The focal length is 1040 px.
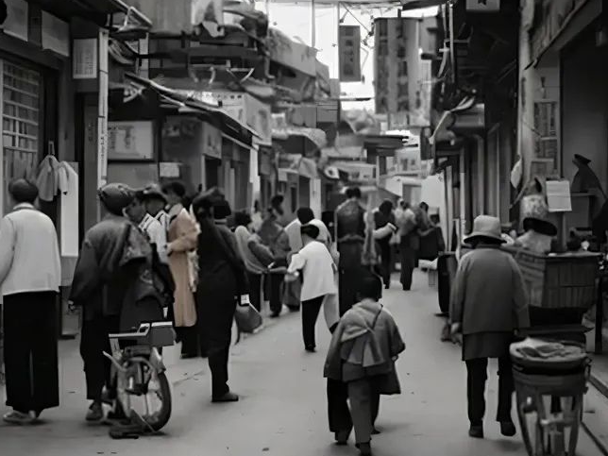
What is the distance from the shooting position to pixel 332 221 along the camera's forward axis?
27951mm

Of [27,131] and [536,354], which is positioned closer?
[536,354]

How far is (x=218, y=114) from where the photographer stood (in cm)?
2356

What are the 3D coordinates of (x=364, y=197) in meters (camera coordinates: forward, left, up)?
(49.77, -2.90, 1.44)

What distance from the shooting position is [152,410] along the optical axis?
8.77 m

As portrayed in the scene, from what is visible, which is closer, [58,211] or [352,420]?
[352,420]

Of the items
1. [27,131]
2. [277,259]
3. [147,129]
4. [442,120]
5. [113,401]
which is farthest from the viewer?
[442,120]

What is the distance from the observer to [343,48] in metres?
32.4

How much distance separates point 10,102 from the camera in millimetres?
13331

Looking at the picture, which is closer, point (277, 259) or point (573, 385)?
point (573, 385)

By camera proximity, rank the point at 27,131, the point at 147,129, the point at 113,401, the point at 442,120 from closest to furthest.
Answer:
the point at 113,401, the point at 27,131, the point at 147,129, the point at 442,120

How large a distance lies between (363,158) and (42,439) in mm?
47472

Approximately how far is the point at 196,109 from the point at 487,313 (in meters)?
14.5

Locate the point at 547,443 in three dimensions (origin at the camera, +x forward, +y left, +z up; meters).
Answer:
(7.24, -1.69, -1.49)

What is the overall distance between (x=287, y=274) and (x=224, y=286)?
20.7 feet

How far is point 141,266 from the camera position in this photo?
28.7 feet

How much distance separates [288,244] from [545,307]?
9.01 m

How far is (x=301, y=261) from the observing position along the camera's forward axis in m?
13.8

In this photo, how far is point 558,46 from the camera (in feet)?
47.9

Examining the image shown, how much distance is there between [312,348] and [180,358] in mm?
1772

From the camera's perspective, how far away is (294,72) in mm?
42103

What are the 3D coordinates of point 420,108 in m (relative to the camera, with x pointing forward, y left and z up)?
(30.66, -3.42, 3.52)

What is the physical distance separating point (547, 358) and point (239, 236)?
10.3 metres
